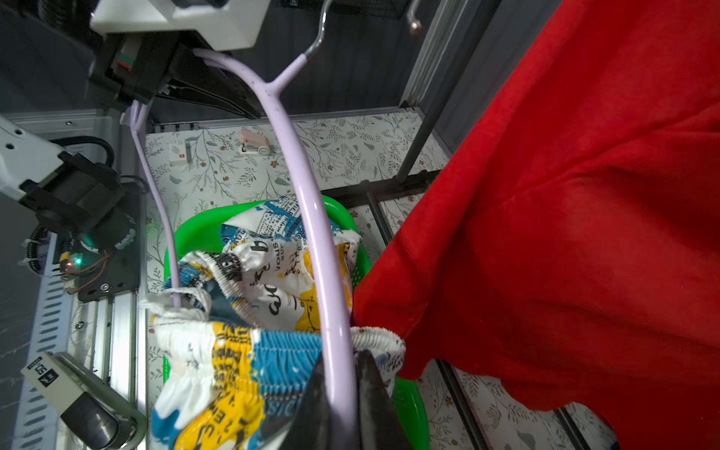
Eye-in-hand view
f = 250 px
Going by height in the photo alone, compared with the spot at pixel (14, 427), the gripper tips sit higher.
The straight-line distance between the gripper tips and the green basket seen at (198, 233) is 345 millimetres.
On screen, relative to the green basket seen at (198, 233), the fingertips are lower.
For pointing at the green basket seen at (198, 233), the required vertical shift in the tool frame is down.
